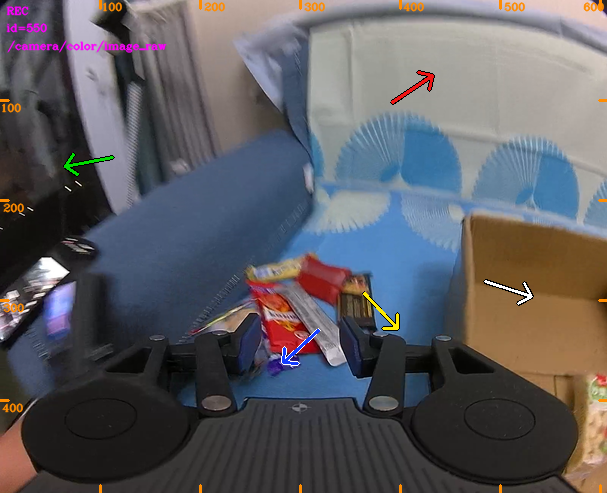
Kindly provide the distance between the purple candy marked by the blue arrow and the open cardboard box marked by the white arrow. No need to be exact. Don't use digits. thirty-four centimetres
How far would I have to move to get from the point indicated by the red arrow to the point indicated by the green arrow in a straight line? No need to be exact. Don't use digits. one hundred thirty-nine centimetres
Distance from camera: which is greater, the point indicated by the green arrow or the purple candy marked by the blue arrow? the point indicated by the green arrow
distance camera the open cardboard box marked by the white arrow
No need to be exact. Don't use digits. twenty-nine centimetres
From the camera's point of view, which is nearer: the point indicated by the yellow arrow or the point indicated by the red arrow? the point indicated by the yellow arrow
